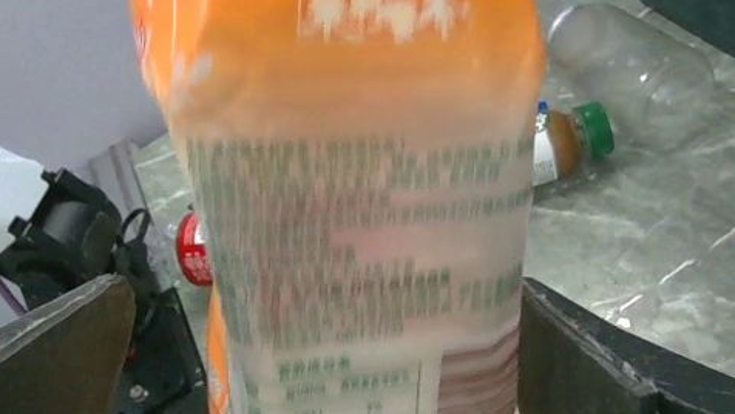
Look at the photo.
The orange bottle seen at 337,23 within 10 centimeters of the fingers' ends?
Yes.

